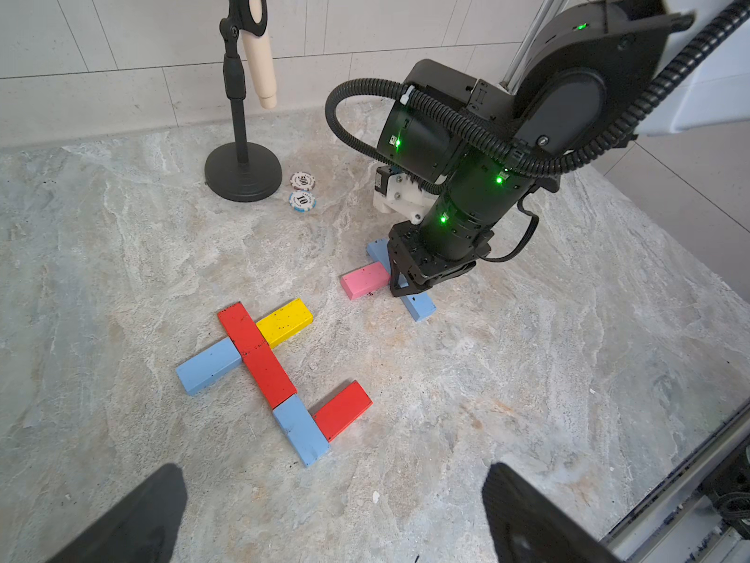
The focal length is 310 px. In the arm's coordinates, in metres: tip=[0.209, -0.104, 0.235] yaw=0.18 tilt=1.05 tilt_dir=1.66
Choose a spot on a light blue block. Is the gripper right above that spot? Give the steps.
Light blue block: at (293, 417)
Where the gripper would land: (298, 500)
Error right in the image: about -0.010 m
Error up in the image: about 0.065 m
Image right, in the arm's axes = (cos(yaw), sin(yaw)) = (cos(0.18), sin(0.18)) = (0.984, 0.179)
Image up, in the arm's axes = (-sin(yaw), cos(yaw)) = (-0.179, 0.984)
Move = error right * image right + error up * image up = -0.010 * (0.984, 0.179) + 0.065 * (-0.179, 0.984) = (-0.021, 0.062) m
New position = tip + move = (0.209, -0.104) + (-0.021, 0.062) = (0.188, -0.042) m
Length of the move = sqrt((-0.021)^2 + 0.062^2) = 0.065 m
Lined up (within 0.02 m)? 0.065 >= 0.02, so no
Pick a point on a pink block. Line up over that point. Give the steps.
Pink block: at (365, 280)
Where the gripper would land: (298, 500)
Error right in the image: about 0.072 m
Error up in the image: about 0.226 m
Image right, in the arm's axes = (cos(yaw), sin(yaw)) = (cos(0.18), sin(0.18)) = (0.984, 0.179)
Image up, in the arm's axes = (-sin(yaw), cos(yaw)) = (-0.179, 0.984)
Move = error right * image right + error up * image up = 0.072 * (0.984, 0.179) + 0.226 * (-0.179, 0.984) = (0.030, 0.235) m
New position = tip + move = (0.209, -0.104) + (0.030, 0.235) = (0.239, 0.131) m
Length of the move = sqrt(0.030^2 + 0.235^2) = 0.237 m
Lined up before moving (within 0.02 m)? 0.237 >= 0.02, so no
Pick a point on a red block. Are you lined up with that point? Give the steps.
Red block: at (350, 403)
Where the gripper would land: (298, 500)
Error right in the image: about 0.048 m
Error up in the image: about 0.080 m
Image right, in the arm's axes = (cos(yaw), sin(yaw)) = (cos(0.18), sin(0.18)) = (0.984, 0.179)
Image up, in the arm's axes = (-sin(yaw), cos(yaw)) = (-0.179, 0.984)
Move = error right * image right + error up * image up = 0.048 * (0.984, 0.179) + 0.080 * (-0.179, 0.984) = (0.033, 0.087) m
New position = tip + move = (0.209, -0.104) + (0.033, 0.087) = (0.242, -0.017) m
Length of the move = sqrt(0.033^2 + 0.087^2) = 0.093 m
Lined up (within 0.02 m)? 0.093 >= 0.02, so no
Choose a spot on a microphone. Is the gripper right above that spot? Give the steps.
Microphone: at (256, 45)
Where the gripper would land: (298, 500)
Error right in the image: about -0.083 m
Error up in the image: about 0.423 m
Image right, in the arm's axes = (cos(yaw), sin(yaw)) = (cos(0.18), sin(0.18)) = (0.984, 0.179)
Image up, in the arm's axes = (-sin(yaw), cos(yaw)) = (-0.179, 0.984)
Move = error right * image right + error up * image up = -0.083 * (0.984, 0.179) + 0.423 * (-0.179, 0.984) = (-0.157, 0.401) m
New position = tip + move = (0.209, -0.104) + (-0.157, 0.401) = (0.052, 0.297) m
Length of the move = sqrt((-0.157)^2 + 0.401^2) = 0.431 m
Lined up (within 0.02 m)? 0.431 >= 0.02, so no
